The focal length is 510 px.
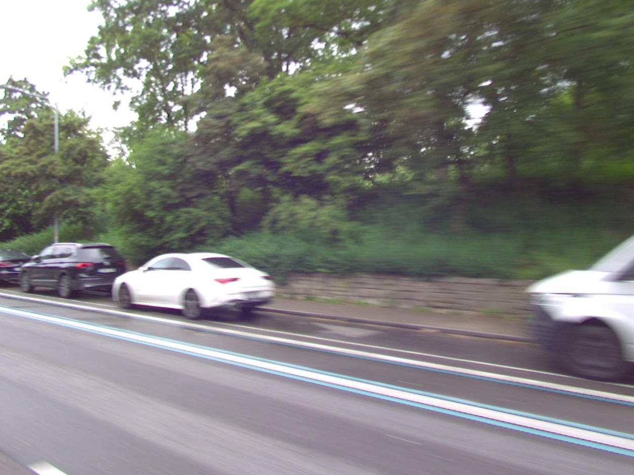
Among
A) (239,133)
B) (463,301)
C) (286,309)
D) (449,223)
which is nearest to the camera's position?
(463,301)

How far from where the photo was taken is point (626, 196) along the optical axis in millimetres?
12642

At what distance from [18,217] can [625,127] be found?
30047 mm

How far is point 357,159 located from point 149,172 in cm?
725

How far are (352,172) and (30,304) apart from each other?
10050 mm

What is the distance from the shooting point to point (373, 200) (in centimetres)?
1822

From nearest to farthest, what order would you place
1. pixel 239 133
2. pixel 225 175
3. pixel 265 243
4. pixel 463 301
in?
pixel 463 301, pixel 265 243, pixel 239 133, pixel 225 175

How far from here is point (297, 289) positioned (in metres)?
14.4

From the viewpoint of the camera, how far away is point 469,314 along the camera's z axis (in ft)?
37.4

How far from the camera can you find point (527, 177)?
623 inches

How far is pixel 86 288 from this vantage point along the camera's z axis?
1462 centimetres

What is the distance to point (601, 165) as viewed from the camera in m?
15.1

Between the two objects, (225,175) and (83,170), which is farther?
(83,170)

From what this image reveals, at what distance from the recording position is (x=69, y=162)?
25.8 metres

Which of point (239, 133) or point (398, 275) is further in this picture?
point (239, 133)

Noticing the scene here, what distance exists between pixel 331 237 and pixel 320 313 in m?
3.62

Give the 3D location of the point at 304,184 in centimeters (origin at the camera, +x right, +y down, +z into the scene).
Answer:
(-44, -180, 1784)

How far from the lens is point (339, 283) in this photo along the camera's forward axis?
44.8 ft

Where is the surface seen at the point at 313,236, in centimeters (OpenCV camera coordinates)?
(-12, -3, 1556)

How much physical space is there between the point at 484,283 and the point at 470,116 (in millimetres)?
3535

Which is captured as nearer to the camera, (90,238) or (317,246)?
(317,246)

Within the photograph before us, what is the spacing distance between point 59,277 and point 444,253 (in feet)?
37.5

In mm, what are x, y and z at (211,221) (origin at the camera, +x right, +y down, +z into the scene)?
(-3605, -536, 17094)
